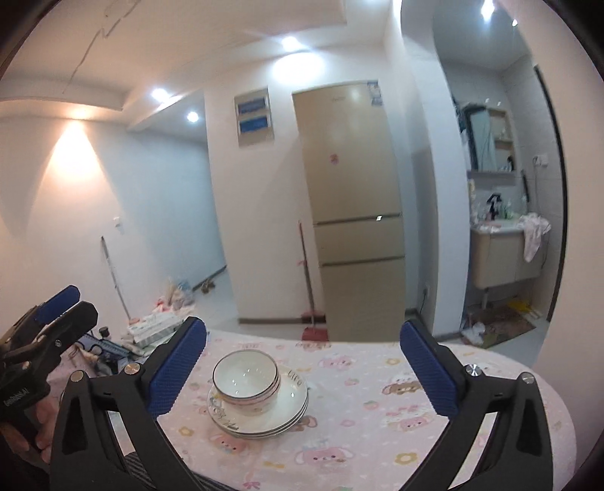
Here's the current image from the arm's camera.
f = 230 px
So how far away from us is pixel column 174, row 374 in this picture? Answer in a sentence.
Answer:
In camera coordinates, pixel column 174, row 374 has a depth of 74 millimeters.
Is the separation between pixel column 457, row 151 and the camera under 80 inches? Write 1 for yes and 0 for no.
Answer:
1
